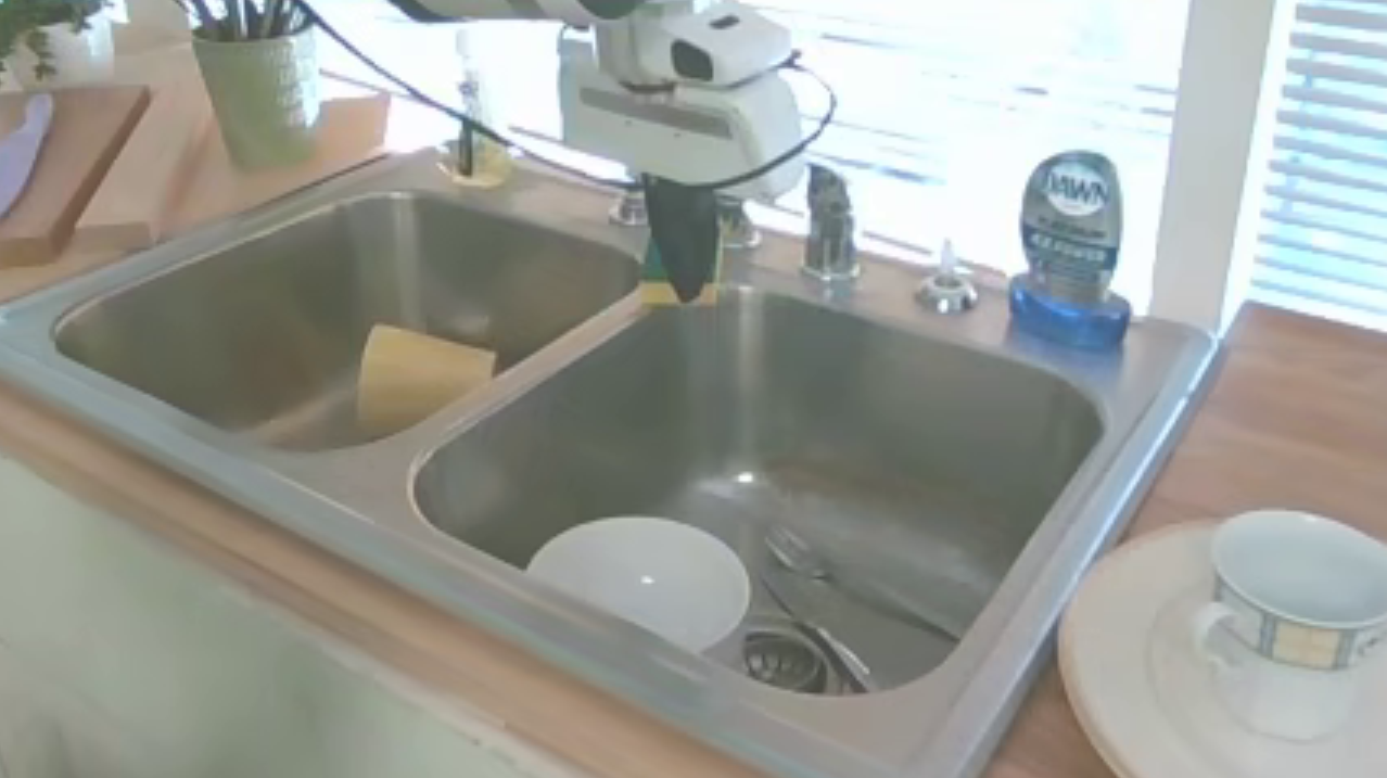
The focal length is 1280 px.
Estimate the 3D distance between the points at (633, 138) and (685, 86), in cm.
8.3
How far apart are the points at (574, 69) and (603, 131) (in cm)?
4.6
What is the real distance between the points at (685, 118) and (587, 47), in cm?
10.6
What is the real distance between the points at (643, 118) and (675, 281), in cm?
12.2
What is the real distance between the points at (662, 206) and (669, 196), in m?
0.009
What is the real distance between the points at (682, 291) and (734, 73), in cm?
19.3
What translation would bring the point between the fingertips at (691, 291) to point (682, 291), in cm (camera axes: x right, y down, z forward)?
-0.7, 0.0, -1.1
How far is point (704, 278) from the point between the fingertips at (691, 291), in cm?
1.6
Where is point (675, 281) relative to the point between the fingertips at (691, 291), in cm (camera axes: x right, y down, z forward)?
-1.1, -0.7, -1.0
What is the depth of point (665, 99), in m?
0.813
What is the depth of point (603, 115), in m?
0.865
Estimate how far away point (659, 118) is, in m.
0.829
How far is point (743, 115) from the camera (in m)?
0.759
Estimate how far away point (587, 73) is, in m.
0.859
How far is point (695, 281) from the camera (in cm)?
88.4
